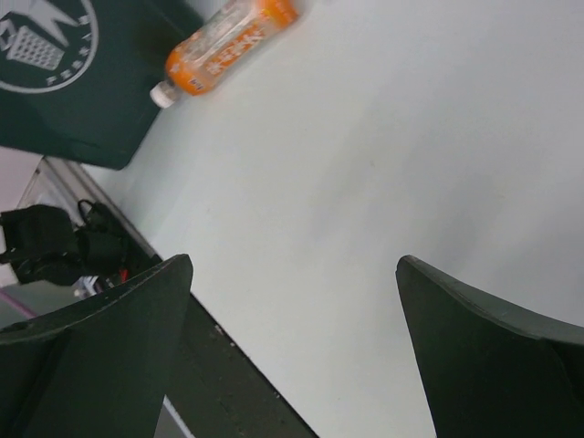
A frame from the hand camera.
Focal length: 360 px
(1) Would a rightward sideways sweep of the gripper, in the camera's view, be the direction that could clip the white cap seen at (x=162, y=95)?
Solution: no
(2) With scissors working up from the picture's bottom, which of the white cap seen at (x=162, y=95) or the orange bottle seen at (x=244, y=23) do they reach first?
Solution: the white cap
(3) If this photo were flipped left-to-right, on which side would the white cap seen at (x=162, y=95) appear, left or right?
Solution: right
